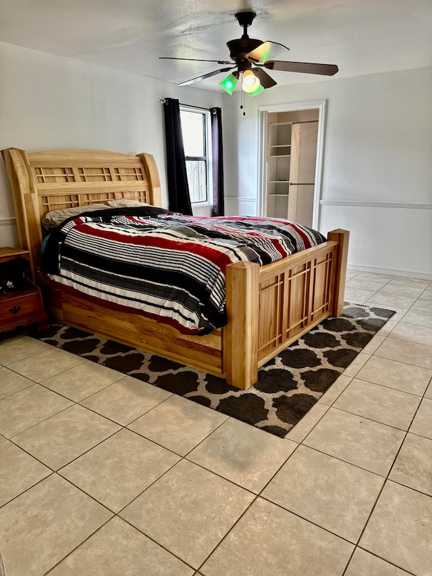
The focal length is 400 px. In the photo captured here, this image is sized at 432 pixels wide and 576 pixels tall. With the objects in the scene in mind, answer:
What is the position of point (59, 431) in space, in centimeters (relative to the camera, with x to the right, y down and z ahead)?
(-85, 78, 218)

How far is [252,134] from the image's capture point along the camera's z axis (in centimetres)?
610

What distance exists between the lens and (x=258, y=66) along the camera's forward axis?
332 centimetres

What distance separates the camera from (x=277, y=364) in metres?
2.87

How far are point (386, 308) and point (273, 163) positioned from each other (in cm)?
394

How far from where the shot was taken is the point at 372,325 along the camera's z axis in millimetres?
3566

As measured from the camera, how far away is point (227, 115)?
6234mm

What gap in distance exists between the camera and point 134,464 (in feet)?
6.31

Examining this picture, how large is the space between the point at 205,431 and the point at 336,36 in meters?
3.42

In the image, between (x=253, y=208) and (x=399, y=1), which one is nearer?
(x=399, y=1)

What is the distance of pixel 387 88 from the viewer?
4.90 metres

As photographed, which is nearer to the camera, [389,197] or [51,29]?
[51,29]

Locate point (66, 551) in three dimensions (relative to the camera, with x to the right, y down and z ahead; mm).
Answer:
(-553, 974, 1482)

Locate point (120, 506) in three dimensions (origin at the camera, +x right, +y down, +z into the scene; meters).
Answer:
(-0.40, 0.91, 1.68)

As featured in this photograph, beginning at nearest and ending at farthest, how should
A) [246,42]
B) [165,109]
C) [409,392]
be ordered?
1. [409,392]
2. [246,42]
3. [165,109]

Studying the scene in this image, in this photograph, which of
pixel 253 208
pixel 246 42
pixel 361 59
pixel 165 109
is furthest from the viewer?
pixel 253 208

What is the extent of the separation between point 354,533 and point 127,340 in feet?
6.98

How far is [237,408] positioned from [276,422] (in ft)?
0.82

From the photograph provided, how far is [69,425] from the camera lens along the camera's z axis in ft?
7.30

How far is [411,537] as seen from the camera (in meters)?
1.51

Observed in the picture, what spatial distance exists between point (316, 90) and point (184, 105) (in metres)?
1.80

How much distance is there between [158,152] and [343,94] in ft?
8.29

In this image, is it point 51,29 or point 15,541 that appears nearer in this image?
point 15,541
